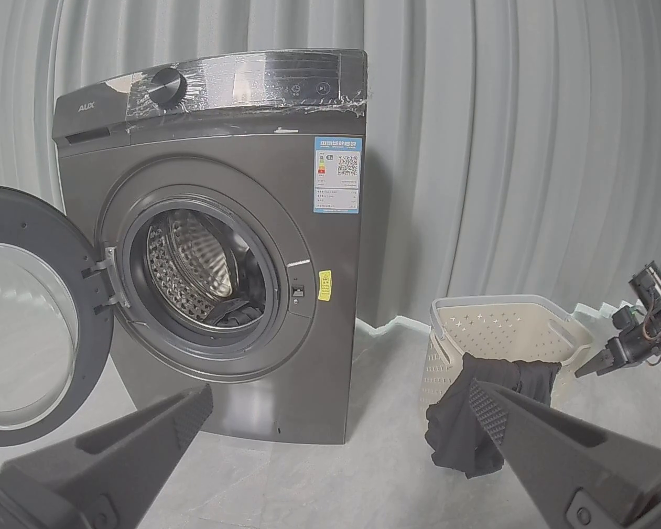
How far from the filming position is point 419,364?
933 millimetres

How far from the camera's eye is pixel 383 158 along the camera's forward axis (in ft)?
2.88

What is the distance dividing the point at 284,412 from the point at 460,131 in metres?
1.01

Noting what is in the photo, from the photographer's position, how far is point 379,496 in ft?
1.68

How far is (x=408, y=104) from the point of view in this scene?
31.75 inches

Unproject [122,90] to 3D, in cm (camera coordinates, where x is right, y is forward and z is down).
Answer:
(-34.6, 33.0, -28.2)

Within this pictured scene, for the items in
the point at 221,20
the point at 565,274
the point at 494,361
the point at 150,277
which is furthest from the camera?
the point at 565,274

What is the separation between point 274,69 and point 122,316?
57.5cm

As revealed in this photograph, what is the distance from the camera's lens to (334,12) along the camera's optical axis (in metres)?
0.66

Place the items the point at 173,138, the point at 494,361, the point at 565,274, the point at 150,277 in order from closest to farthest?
1. the point at 173,138
2. the point at 494,361
3. the point at 150,277
4. the point at 565,274

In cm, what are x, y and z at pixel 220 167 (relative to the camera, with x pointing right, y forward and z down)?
(-16.9, 38.6, -14.8)

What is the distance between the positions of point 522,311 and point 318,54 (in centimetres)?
81.1

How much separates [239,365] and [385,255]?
2.110 ft

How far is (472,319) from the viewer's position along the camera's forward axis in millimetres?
694

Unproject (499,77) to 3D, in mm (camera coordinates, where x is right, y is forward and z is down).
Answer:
(609, 746, -668)

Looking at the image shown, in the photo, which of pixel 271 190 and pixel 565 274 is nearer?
pixel 271 190

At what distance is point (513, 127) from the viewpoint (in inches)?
32.23

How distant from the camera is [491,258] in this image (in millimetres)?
997

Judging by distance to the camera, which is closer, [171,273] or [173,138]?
[173,138]

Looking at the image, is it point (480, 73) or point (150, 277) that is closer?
point (150, 277)

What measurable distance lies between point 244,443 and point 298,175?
683 millimetres

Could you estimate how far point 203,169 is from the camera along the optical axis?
390 millimetres

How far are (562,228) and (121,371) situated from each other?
1.65 metres
